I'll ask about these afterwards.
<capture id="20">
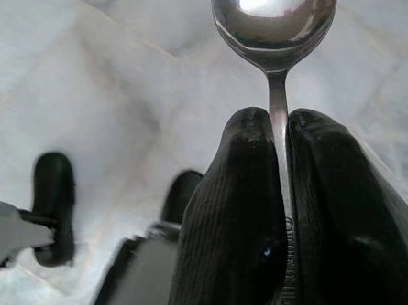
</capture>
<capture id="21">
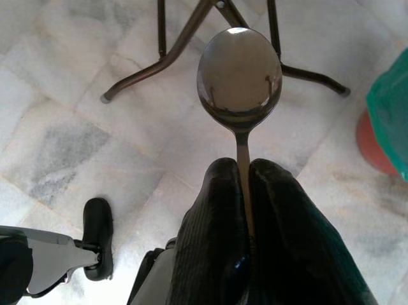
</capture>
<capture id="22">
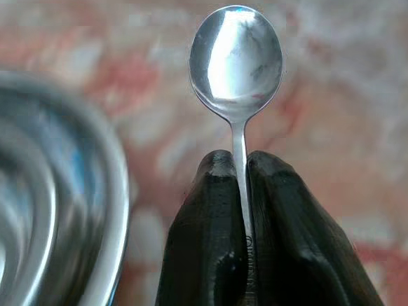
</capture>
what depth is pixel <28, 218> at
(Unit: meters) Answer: Along the camera's viewing axis, pixel <28, 218> is 0.118 m out.
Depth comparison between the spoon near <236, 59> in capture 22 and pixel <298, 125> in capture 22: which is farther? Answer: Checking the spoon near <236, 59> in capture 22 against pixel <298, 125> in capture 22, the farther from the camera turns out to be pixel <298, 125> in capture 22.
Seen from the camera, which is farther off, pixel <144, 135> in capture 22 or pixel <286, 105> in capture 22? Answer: From the camera's viewpoint, the farther of pixel <144, 135> in capture 22 and pixel <286, 105> in capture 22 is pixel <286, 105> in capture 22.
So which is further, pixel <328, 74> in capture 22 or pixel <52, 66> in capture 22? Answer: Comparing pixel <52, 66> in capture 22 and pixel <328, 74> in capture 22, the more distant object is pixel <328, 74> in capture 22.
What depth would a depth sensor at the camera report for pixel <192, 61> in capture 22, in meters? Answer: The distance between the lens and pixel <192, 61> in capture 22 is 0.125 m.
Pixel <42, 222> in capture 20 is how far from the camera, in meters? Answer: Pixel <42, 222> in capture 20 has a depth from the camera of 0.517 m.
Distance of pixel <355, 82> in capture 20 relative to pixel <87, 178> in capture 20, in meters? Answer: The straight-line distance between pixel <87, 178> in capture 20 and pixel <355, 82> in capture 20 is 0.509 m.
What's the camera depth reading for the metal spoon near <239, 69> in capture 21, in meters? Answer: From where the picture was taken, the metal spoon near <239, 69> in capture 21 is about 0.119 m away.
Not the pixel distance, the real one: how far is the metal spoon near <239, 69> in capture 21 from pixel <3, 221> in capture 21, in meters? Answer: The direct distance between the metal spoon near <239, 69> in capture 21 and pixel <3, 221> in capture 21 works out to 0.803 m.
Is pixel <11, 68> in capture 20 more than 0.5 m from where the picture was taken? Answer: Yes
